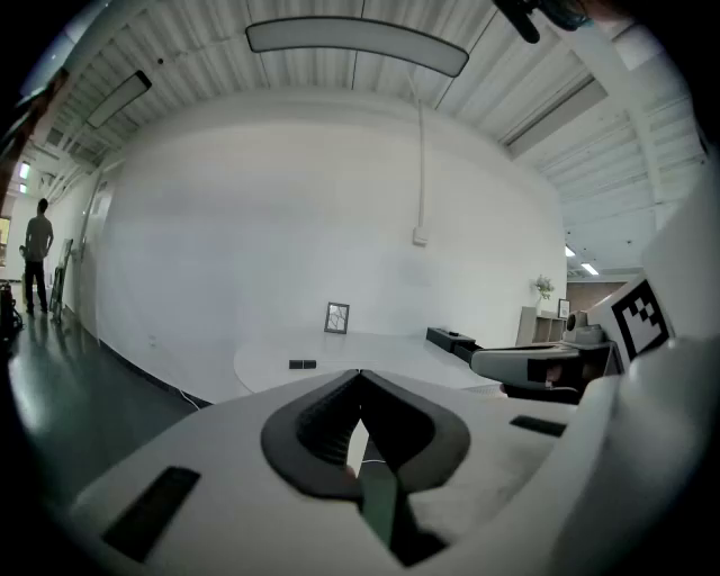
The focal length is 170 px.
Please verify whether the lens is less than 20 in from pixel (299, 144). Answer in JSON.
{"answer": false}
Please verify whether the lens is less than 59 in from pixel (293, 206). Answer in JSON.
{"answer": true}
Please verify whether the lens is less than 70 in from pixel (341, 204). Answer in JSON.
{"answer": true}
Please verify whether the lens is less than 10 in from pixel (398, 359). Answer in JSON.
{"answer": false}
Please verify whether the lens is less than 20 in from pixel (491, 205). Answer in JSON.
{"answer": false}
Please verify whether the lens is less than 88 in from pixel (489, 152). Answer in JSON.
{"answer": true}
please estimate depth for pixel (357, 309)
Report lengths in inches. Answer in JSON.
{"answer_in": 34.9}
